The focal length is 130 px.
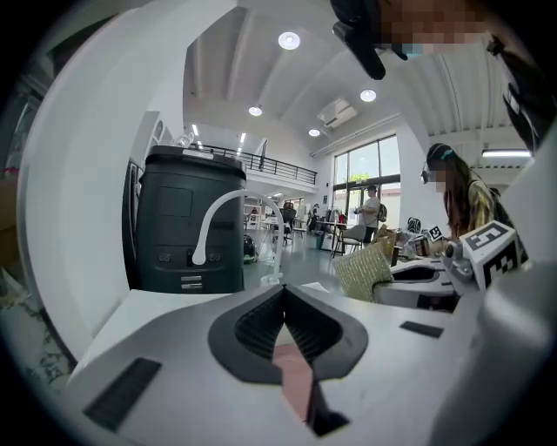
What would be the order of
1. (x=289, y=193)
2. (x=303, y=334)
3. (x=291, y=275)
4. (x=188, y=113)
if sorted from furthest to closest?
1. (x=289, y=193)
2. (x=188, y=113)
3. (x=291, y=275)
4. (x=303, y=334)

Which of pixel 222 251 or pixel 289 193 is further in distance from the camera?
pixel 289 193

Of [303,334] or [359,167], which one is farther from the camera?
[359,167]

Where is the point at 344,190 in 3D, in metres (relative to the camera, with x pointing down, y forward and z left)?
(-1.409, 5.408, -2.825)

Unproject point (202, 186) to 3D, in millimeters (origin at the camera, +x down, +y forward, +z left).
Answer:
(-159, 533, 352)

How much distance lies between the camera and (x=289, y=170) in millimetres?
5986

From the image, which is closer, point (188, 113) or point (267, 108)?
point (188, 113)

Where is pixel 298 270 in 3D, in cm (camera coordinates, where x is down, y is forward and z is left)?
(75.9, 197.6, -27.6)

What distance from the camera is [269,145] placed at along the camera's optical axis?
5283 mm

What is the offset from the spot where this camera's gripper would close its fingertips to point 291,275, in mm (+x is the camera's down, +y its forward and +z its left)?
(707, 1667, -156)

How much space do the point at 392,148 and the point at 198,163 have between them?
5.485 m

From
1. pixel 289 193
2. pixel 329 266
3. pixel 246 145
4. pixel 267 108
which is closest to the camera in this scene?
pixel 329 266

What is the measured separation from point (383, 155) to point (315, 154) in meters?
3.195

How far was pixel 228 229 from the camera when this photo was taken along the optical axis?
0.622 m

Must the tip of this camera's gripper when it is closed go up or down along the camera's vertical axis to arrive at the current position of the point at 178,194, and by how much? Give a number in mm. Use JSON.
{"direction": "up", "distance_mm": 172}

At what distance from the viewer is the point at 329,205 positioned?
5.830 m

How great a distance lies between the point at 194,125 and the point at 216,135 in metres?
0.945

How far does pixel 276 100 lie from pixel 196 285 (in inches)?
230.40

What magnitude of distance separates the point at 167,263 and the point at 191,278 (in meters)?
0.128

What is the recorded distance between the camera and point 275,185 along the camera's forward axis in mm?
5899

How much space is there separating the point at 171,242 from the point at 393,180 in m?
5.411

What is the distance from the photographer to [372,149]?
402.7 centimetres

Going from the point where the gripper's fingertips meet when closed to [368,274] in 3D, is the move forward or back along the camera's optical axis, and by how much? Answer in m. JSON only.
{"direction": "forward", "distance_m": 0.041}

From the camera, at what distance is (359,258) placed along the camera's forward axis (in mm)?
162

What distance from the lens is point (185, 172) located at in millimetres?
486

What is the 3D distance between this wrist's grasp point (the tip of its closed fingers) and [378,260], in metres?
0.122

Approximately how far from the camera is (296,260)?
2.455 metres
